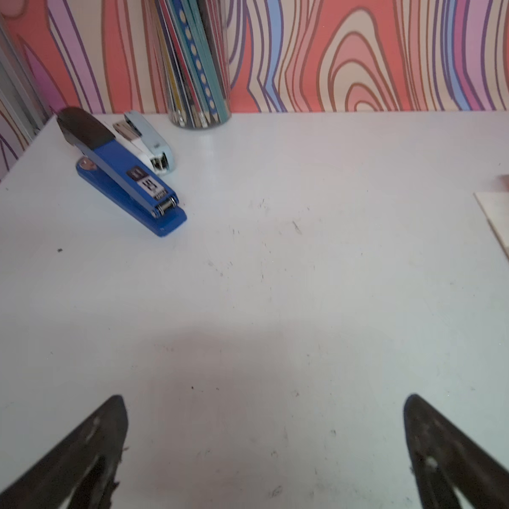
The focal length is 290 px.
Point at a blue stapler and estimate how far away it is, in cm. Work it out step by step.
Position in the image: (108, 166)
Edges: (57, 117), (175, 228)
Size in pixels = sqrt((175 - 57)**2 + (228 - 117)**2) = 162 px
Physical size ~ 14.8 cm
Depth = focal length * physical size / size in pixels = 290 * 14.8 / 162 = 26.5 cm
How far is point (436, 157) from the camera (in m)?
0.34
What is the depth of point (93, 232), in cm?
25.8
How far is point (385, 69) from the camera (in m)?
0.40
